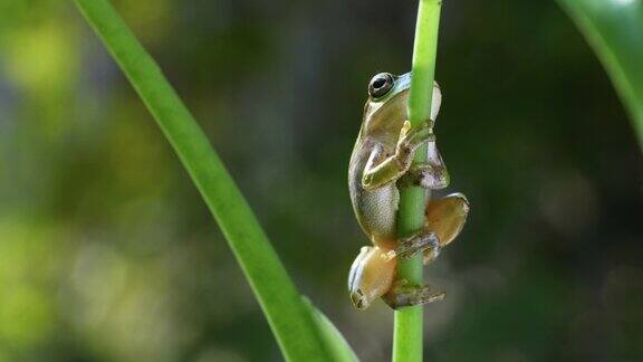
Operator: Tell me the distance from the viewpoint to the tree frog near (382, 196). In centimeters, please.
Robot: 27.4 centimeters
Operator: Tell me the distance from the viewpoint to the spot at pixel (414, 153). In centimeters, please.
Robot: 26.2 centimeters
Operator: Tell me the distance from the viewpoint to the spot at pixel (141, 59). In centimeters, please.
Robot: 27.4 centimeters
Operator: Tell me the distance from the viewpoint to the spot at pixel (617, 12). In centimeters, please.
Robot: 26.7 centimeters
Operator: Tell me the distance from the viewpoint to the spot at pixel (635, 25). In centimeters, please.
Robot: 26.8 centimeters
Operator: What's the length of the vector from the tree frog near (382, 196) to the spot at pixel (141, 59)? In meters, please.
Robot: 0.048 meters
